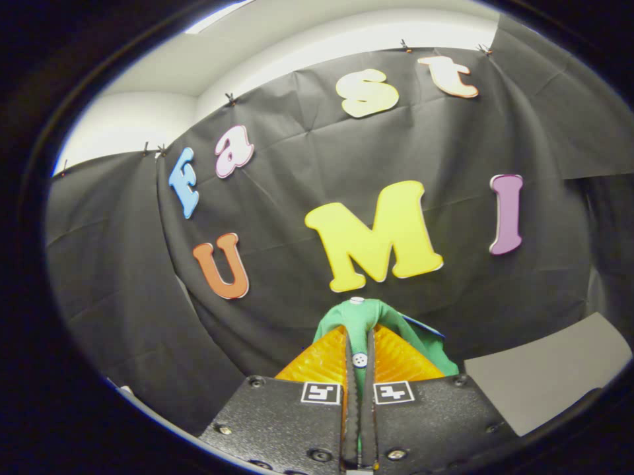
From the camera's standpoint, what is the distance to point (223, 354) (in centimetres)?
92.9

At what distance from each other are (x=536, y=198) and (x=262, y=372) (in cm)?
158.7

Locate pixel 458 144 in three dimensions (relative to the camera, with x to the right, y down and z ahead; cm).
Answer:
(40.7, -33.5, 49.6)

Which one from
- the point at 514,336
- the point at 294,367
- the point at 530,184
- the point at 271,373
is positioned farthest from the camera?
the point at 271,373

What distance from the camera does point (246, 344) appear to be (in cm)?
93.2

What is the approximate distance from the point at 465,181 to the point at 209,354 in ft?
4.509

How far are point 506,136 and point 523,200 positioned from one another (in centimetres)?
26.2

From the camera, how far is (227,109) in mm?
703

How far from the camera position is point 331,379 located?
0.240 feet

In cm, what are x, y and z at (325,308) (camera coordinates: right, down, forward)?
(2.4, 29.1, 74.1)

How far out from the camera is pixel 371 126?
56.4 cm

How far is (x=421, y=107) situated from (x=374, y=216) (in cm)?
44.1

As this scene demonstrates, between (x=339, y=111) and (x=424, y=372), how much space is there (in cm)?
73.9

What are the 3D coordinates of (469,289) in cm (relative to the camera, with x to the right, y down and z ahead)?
(51.0, 20.6, 58.1)

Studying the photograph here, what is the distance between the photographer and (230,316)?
896 mm

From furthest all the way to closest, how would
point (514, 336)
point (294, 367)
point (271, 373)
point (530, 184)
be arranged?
point (271, 373), point (514, 336), point (530, 184), point (294, 367)

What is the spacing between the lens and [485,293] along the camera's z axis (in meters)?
0.565

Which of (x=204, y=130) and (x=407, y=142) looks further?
(x=204, y=130)

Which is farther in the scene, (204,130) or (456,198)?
(204,130)

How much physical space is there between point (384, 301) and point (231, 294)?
62.9cm

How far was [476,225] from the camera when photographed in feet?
1.736

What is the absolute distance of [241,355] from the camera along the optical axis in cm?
96.2

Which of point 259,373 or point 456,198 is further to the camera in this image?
point 259,373
